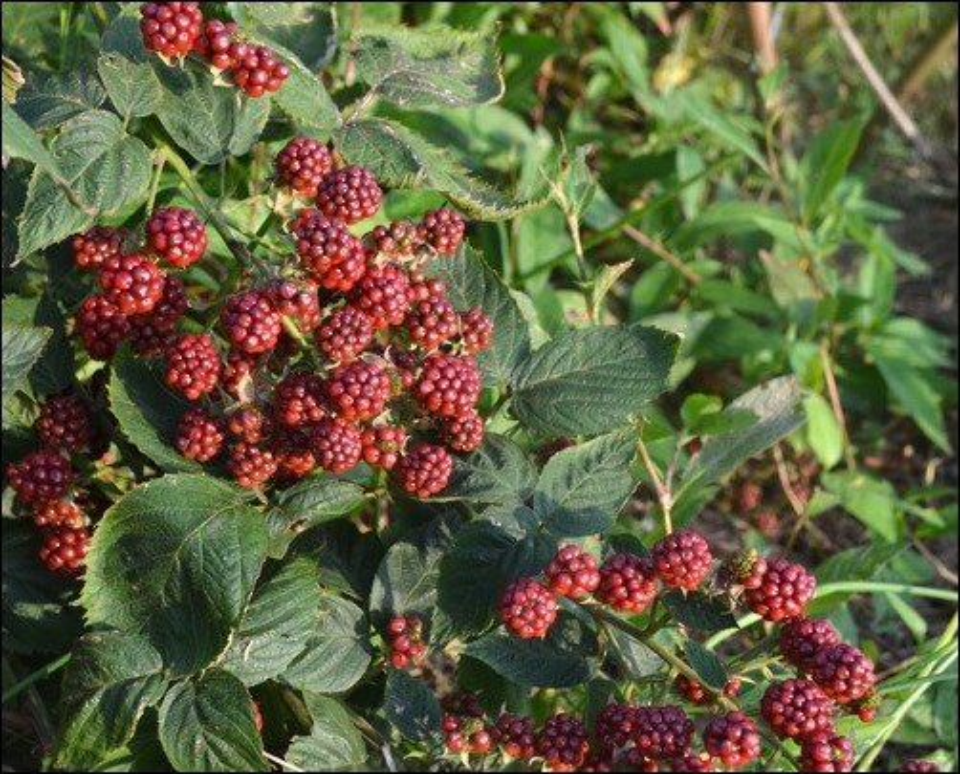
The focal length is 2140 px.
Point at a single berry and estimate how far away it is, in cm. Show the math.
Location: (796, 708)
Edges: (760, 704), (832, 715)
Size in pixels = √((832 - 760)² + (715 - 704)²) = 73 px
Actual size ≈ 1.9 cm
Depth = focal length · actual size / size in pixels = 2140 · 1.9 / 73 = 55.7 cm
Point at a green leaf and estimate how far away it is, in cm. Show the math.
Location: (423, 169)
Edges: (337, 130), (536, 207)
Size in pixels = √((536 - 337)² + (207 - 130)²) = 213 px
Actual size ≈ 6.1 cm
Depth = focal length · actual size / size in pixels = 2140 · 6.1 / 213 = 61.3 cm
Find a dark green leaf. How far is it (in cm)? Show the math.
Location: (176, 566)
Edges: (146, 631), (217, 480)
Size in pixels = √((217 - 146)² + (631 - 480)²) = 167 px
Actual size ≈ 4.5 cm
Depth = focal length · actual size / size in pixels = 2140 · 4.5 / 167 = 57.7 cm
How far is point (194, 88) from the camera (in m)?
0.613
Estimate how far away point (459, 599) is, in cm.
58.7
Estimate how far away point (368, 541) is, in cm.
64.4
